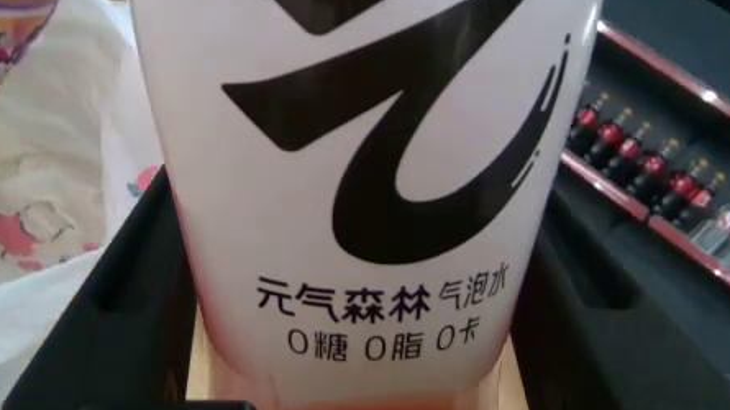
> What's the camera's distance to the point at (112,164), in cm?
37.2
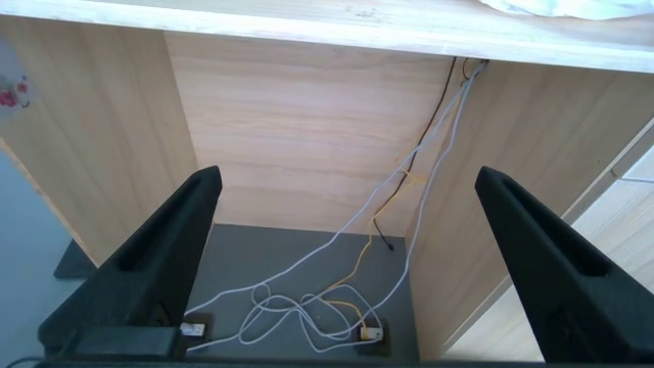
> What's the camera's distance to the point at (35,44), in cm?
48.2
